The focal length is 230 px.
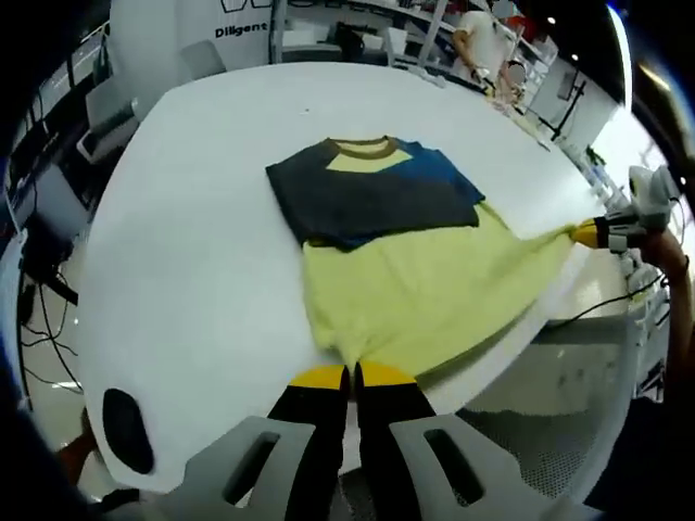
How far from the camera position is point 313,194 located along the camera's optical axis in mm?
289

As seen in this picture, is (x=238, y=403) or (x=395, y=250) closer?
(x=238, y=403)

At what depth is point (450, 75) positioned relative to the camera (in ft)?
3.434

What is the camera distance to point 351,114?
451 mm

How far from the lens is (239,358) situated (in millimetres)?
186

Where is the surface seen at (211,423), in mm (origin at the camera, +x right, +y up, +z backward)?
(-134, -155, -146)

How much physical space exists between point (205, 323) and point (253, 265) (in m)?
0.084

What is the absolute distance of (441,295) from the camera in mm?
252

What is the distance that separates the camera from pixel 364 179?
0.326 meters

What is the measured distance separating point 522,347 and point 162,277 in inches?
18.69

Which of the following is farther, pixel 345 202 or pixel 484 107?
pixel 484 107

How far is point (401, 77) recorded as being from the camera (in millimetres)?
767

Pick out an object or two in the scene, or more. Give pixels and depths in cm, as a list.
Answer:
- white table (196,239): 23.8 cm
- yellow T-shirt (424,293): 25.1 cm

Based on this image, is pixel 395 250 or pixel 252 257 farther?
pixel 395 250

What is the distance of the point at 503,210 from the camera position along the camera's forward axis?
37.5 cm

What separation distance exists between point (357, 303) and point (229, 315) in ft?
0.437

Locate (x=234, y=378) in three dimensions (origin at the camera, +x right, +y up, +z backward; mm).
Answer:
(-111, -111, -176)

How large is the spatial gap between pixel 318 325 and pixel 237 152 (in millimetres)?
318
